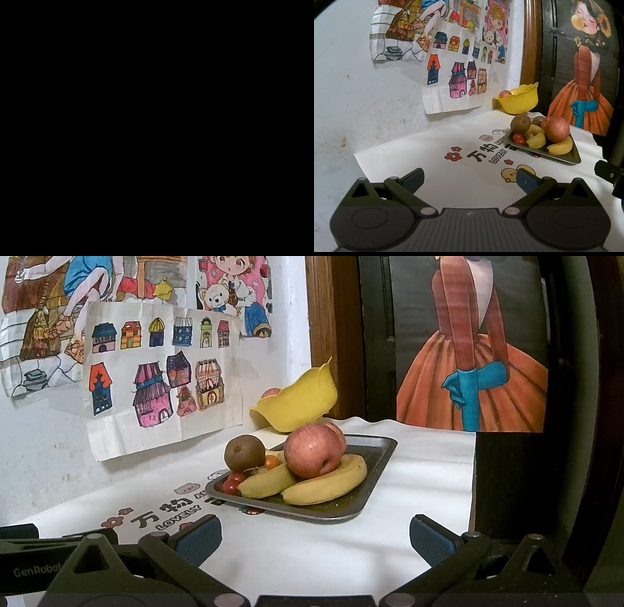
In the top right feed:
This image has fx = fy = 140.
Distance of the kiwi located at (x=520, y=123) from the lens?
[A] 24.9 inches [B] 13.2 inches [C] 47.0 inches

[B] 13.2 inches

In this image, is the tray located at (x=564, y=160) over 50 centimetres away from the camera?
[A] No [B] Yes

[A] No

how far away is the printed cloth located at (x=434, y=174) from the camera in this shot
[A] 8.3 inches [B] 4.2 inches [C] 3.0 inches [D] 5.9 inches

[A] 8.3 inches

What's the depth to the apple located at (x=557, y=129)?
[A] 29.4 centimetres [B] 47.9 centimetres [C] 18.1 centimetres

[A] 29.4 centimetres

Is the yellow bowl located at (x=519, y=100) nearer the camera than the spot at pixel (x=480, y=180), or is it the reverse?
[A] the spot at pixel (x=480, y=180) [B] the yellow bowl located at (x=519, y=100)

[A] the spot at pixel (x=480, y=180)

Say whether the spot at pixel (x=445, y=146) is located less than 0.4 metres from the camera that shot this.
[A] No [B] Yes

[B] Yes

